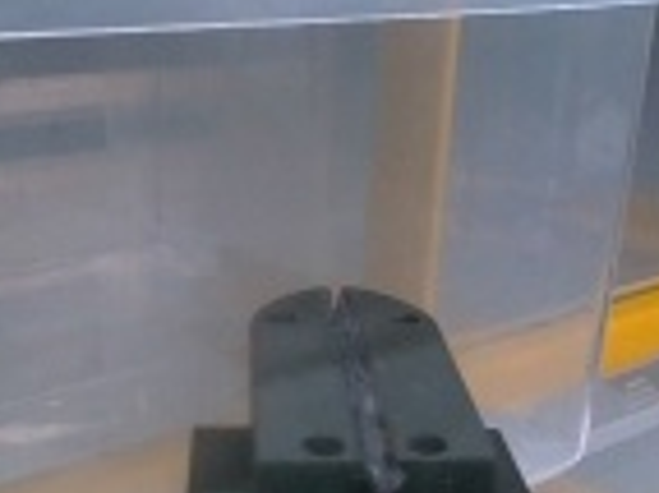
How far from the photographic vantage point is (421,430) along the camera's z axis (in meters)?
0.088

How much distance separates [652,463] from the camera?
25.7 cm

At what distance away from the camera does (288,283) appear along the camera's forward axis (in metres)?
0.133

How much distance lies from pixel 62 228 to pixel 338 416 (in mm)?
33

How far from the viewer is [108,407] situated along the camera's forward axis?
0.369ft

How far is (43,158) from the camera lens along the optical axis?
9.3 cm

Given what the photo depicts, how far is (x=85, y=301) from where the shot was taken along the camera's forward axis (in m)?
0.104

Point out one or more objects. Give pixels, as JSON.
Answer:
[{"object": "clear drawer", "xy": [135, 292]}]

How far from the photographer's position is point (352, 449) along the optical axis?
86 mm

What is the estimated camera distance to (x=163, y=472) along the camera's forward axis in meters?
0.125

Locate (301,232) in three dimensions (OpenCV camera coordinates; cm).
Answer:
(-0.4, -0.2, 13.1)

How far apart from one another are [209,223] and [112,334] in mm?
17

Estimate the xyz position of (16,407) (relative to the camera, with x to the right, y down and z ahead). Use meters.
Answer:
(-0.033, 0.017, 0.100)

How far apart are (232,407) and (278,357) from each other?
0.029 m
